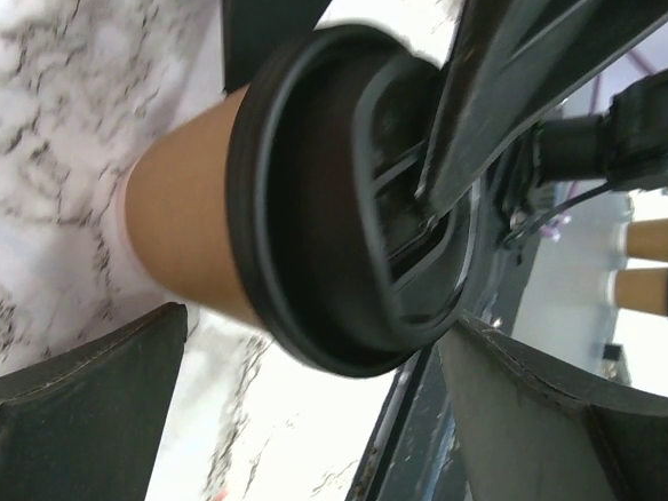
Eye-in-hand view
(1) Give me the depth of the spot at pixel column 357, row 212.
Solution: 8 centimetres.
(2) Please report the distance between the lens and the spot at pixel column 58, row 367.
Solution: 9 centimetres.
(3) What's nearer the camera in this picture, the spot at pixel column 230, row 8 or the spot at pixel column 308, row 125?
Solution: The spot at pixel column 308, row 125.
(4) I'd like to know the distance between the spot at pixel column 447, row 238 and the spot at pixel column 211, row 277.
Solution: 6 centimetres.
(5) Check whether the distance from the camera to the spot at pixel column 249, row 23 exceeds 23 centimetres. (Y/N)
Solution: N.
(6) I want to know how far the spot at pixel column 58, row 367 is from the spot at pixel column 230, row 8.
Solution: 11 centimetres.
